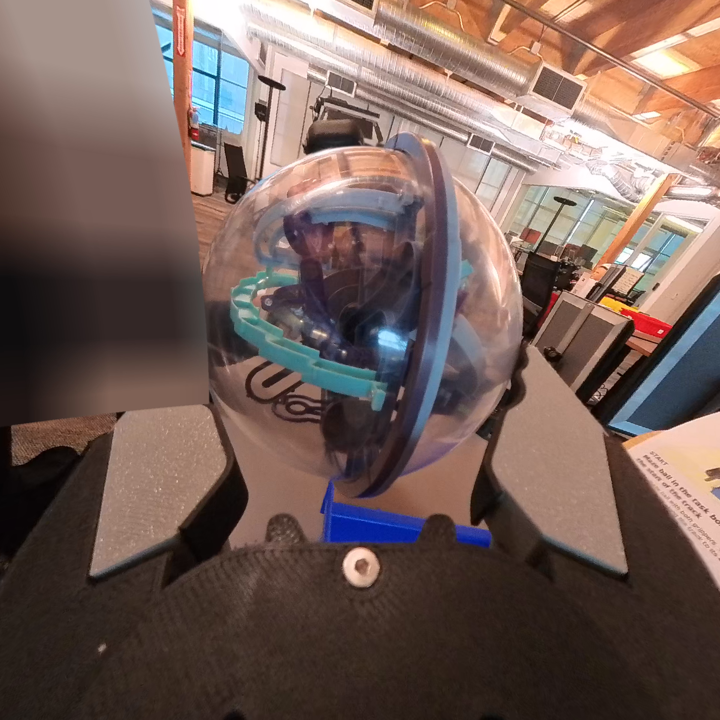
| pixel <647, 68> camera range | 399.3 cm |
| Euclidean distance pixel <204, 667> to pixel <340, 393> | 6.5 cm |
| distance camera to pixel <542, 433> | 8.0 cm |
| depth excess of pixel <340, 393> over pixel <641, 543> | 3.9 cm |
